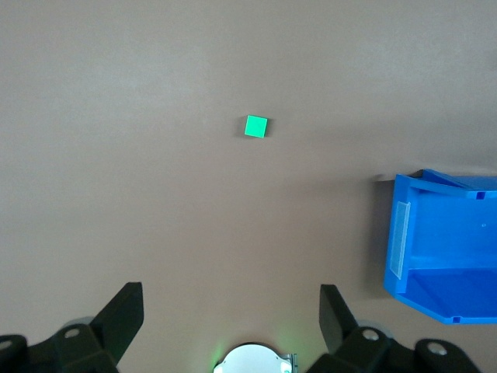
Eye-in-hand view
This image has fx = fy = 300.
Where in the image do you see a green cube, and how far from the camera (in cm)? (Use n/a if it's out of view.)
(255, 125), 55.4 centimetres
